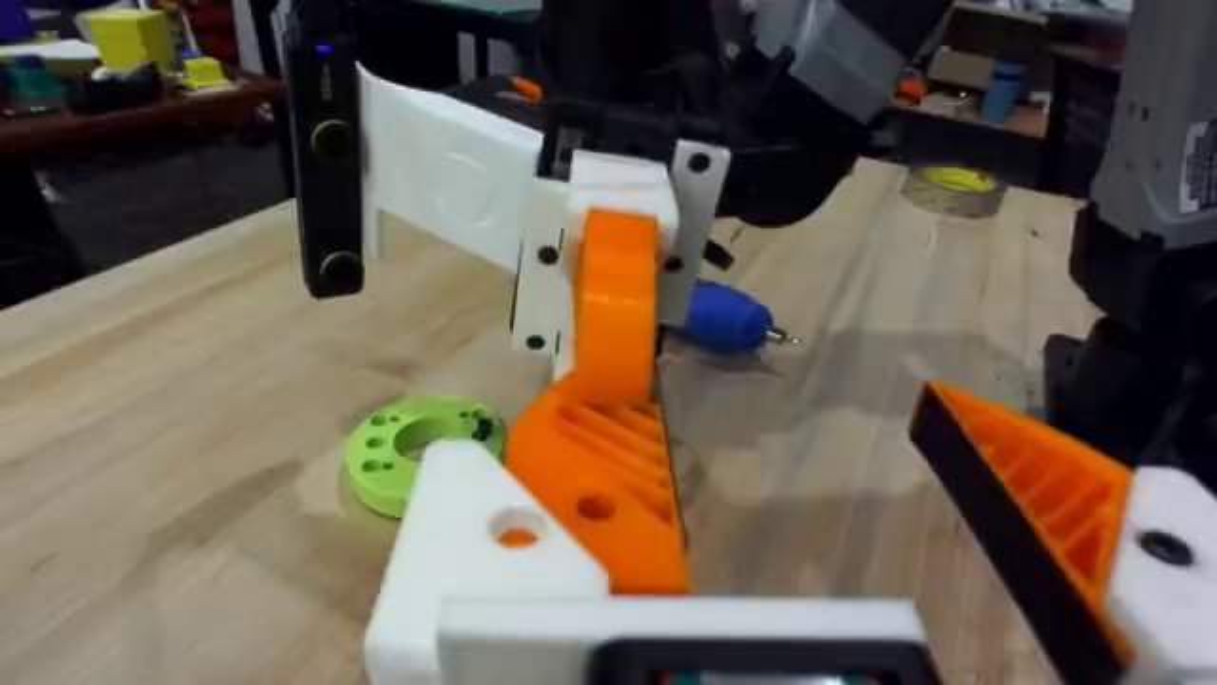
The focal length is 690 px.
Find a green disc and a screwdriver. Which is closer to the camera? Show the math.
Green disc: at (390, 438), depth ≈ 38.9 cm
Screwdriver: at (729, 326), depth ≈ 48.9 cm
Compare the depths: 38.9 < 48.9
Closer to the camera: green disc
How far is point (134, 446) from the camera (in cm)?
40.3
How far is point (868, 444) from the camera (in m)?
0.437
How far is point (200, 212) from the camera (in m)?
2.760
